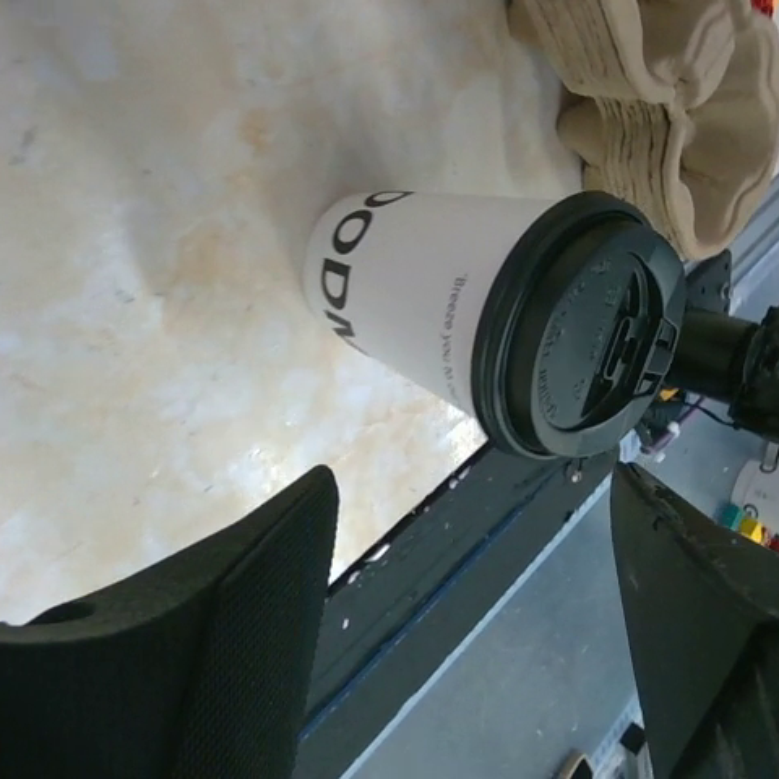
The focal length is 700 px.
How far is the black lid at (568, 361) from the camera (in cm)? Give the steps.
Actual size ≈ 8.3 cm
Edges: (537, 455), (622, 201)
Apparent size = √((622 − 537)² + (455 − 201)²) = 268 px
Depth = focal length × actual size ÷ apparent size = 700 × 8.3 ÷ 268 = 21.7 cm
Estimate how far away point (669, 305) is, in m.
0.237
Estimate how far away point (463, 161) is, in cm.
32.4
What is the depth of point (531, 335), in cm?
19.8
